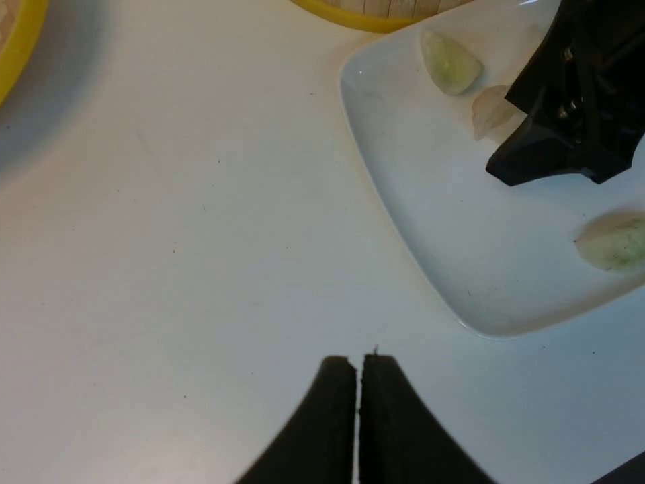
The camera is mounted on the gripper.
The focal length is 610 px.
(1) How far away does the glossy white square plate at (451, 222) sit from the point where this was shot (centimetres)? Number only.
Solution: 41.5
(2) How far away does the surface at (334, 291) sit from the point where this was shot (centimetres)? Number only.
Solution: 40.2
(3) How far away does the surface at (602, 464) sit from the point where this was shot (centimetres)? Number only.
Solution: 37.4
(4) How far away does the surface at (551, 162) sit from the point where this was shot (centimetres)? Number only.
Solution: 34.5
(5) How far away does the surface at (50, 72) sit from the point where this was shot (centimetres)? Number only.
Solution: 44.6
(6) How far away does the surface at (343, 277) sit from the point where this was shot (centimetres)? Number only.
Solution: 40.5
